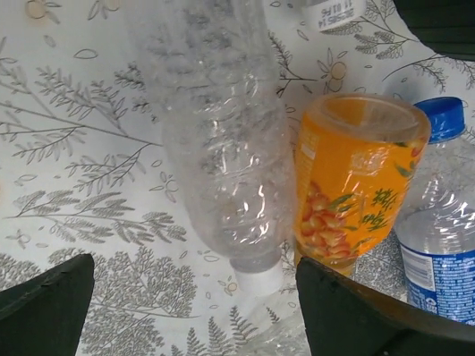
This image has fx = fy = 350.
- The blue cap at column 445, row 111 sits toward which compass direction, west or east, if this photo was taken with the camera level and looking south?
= west
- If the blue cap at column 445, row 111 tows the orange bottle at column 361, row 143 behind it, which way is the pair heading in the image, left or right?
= right
